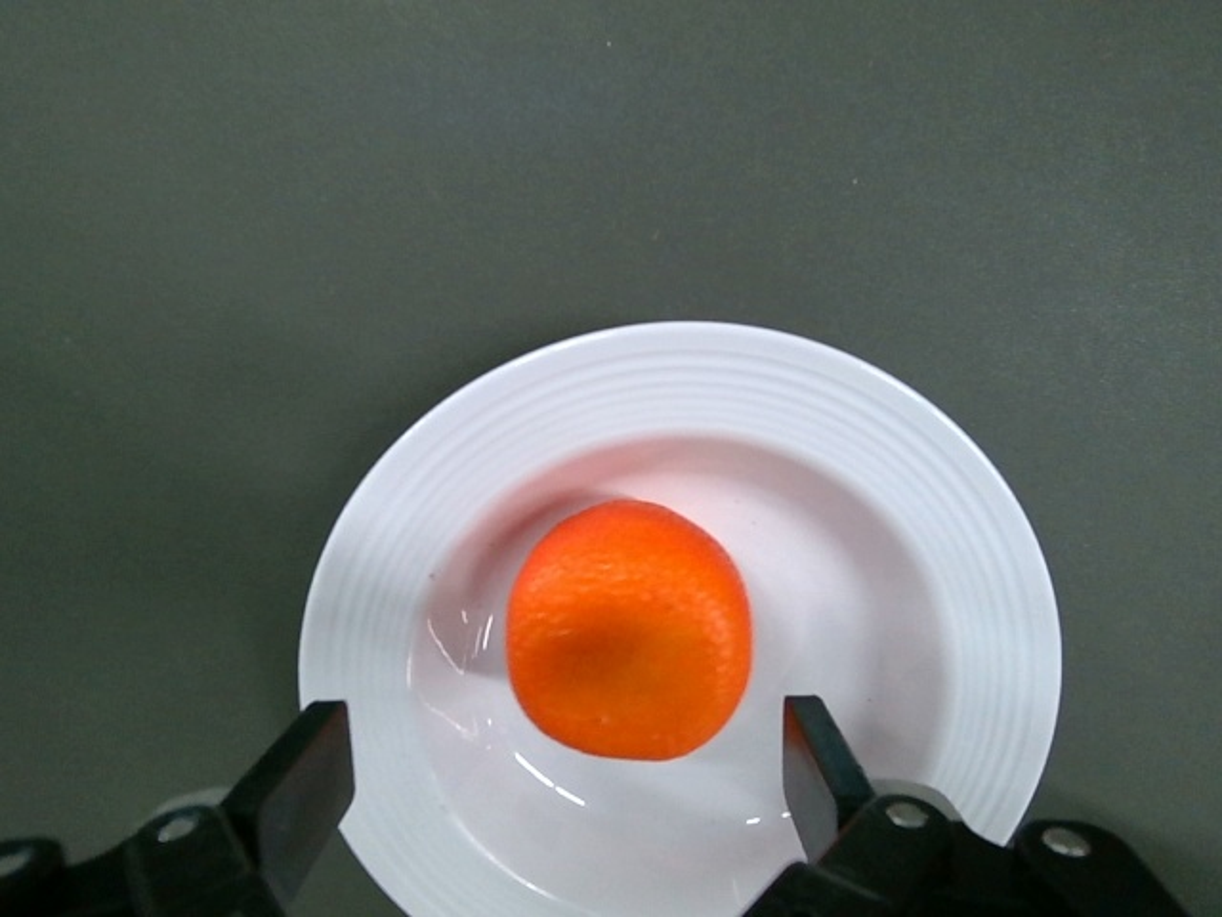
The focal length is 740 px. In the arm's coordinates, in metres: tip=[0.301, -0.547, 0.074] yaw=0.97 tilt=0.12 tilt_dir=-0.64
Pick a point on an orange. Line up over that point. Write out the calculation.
Orange: at (631, 612)
Going straight down, the gripper lands at: (575, 705)
Gap right in the picture ≈ 0.014 m
Gap up in the picture ≈ 0.024 m
Picture right, in the arm's axes = (cos(yaw), sin(yaw)) = (cos(0.97), sin(0.97)) = (0.565, 0.825)
Picture up, in the arm's axes = (-sin(yaw), cos(yaw)) = (-0.825, 0.565)
Move = gap right × picture right + gap up × picture up = 0.014 × (0.565, 0.825) + 0.024 × (-0.825, 0.565) = (-0.012, 0.025) m
New position = tip + move = (0.301, -0.547) + (-0.012, 0.025) = (0.289, -0.522) m
Distance to move = √((-0.012)² + 0.025²) = 0.028 m
Lined up before moving (within 0.02 m)? 0.028 ≥ 0.02, so no
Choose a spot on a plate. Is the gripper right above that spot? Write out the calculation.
Plate: at (884, 549)
Going straight down, the gripper lands at: (575, 705)
Gap right in the picture ≈ 0.088 m
Gap up in the picture ≈ 0.025 m
Picture right, in the arm's axes = (cos(yaw), sin(yaw)) = (cos(0.97), sin(0.97)) = (0.565, 0.825)
Picture up, in the arm's axes = (-sin(yaw), cos(yaw)) = (-0.825, 0.565)
Move = gap right × picture right + gap up × picture up = 0.088 × (0.565, 0.825) + 0.025 × (-0.825, 0.565) = (0.029, 0.087) m
New position = tip + move = (0.301, -0.547) + (0.029, 0.087) = (0.330, -0.460) m
Distance to move = √(0.029² + 0.087²) = 0.092 m
Lined up (within 0.02 m)? 0.092 ≥ 0.02, so no
